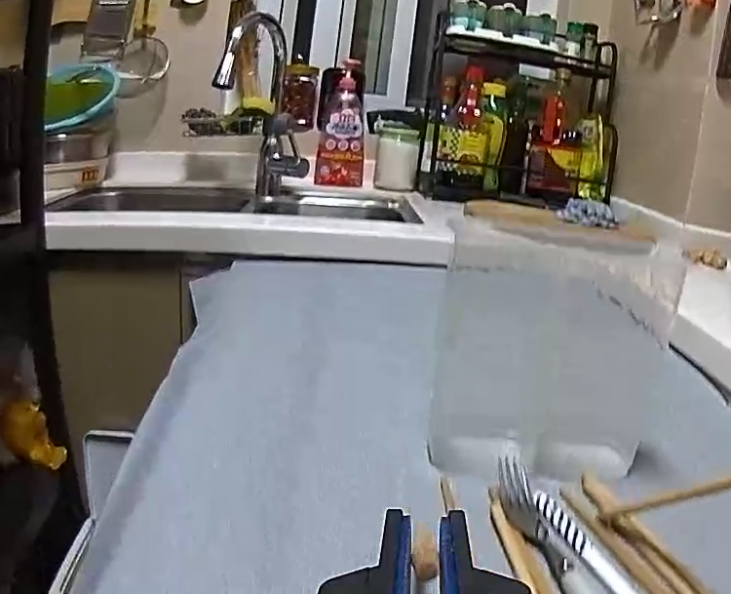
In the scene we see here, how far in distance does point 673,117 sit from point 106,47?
1231mm

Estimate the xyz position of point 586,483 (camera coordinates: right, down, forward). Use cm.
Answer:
(14.4, 12.0, 35.8)

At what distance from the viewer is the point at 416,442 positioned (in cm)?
40.3

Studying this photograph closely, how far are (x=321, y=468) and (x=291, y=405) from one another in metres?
0.086

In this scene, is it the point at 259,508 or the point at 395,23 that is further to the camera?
the point at 395,23

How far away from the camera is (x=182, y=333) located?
85.2 centimetres

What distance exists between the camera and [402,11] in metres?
1.355

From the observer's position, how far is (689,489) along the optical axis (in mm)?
354

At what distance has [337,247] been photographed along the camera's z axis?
829 mm

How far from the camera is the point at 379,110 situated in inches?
54.98

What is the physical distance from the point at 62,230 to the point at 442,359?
67.1cm

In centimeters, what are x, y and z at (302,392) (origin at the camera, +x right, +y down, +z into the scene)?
(-4.9, 7.3, 46.1)

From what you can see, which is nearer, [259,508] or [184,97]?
[259,508]

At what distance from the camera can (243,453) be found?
37.3cm

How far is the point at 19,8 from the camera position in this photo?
3.710 ft

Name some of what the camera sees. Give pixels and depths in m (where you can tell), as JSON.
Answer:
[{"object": "sink", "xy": [232, 199]}, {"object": "grey mat", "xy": [271, 446], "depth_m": 0.383}, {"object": "bottle rack", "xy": [524, 134], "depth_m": 1.274}, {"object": "clear plastic container", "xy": [549, 348]}, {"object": "striped-handled spoon", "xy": [568, 529], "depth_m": 0.310}]

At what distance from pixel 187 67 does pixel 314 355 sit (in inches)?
40.03

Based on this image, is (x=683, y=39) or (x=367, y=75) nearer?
(x=683, y=39)
